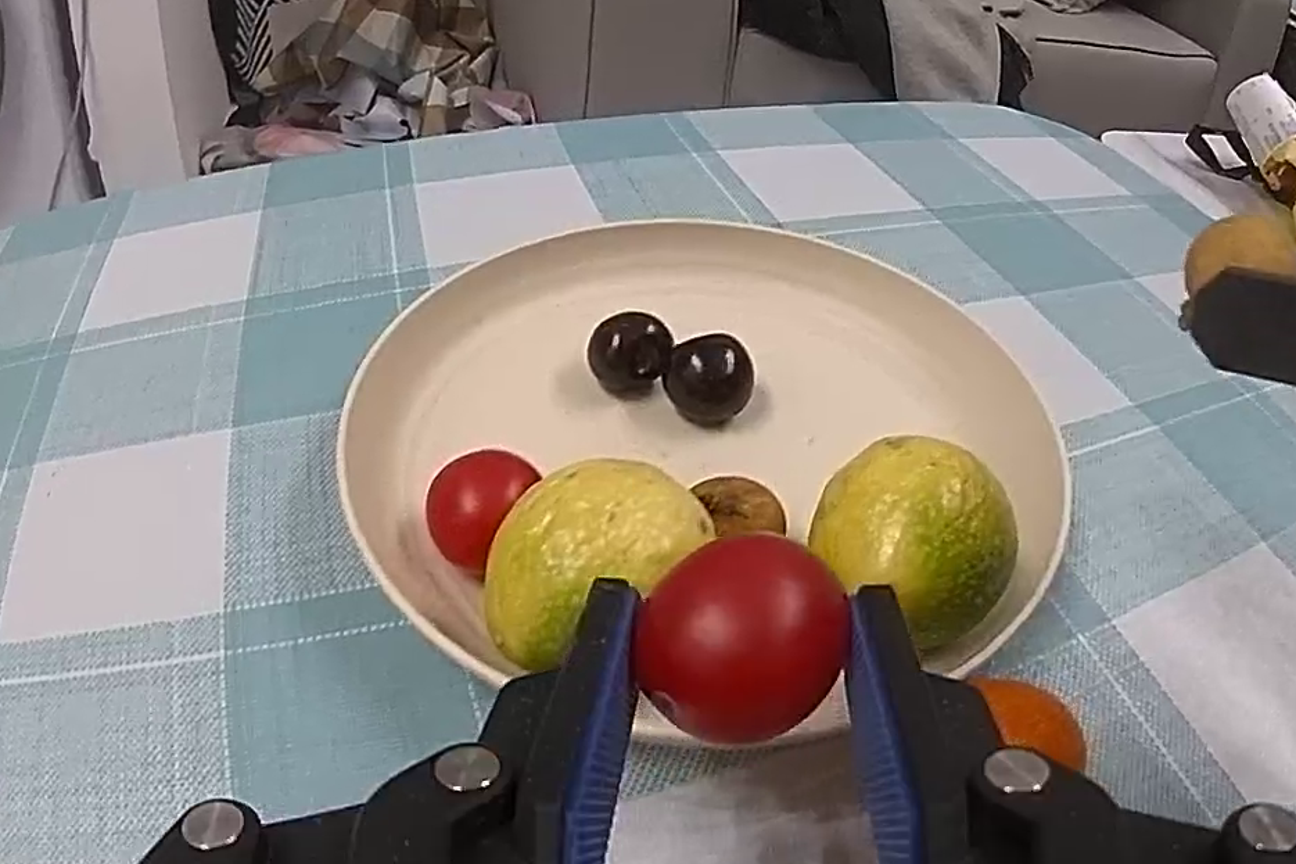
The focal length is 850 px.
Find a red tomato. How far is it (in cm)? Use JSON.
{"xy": [746, 633], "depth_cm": 10.7}
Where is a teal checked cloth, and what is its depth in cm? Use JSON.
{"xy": [75, 595], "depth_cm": 17.5}
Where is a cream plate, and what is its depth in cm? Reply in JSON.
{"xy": [861, 351], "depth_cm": 28.4}
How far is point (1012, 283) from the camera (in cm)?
34.6
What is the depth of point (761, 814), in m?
0.16
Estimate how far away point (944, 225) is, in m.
0.38
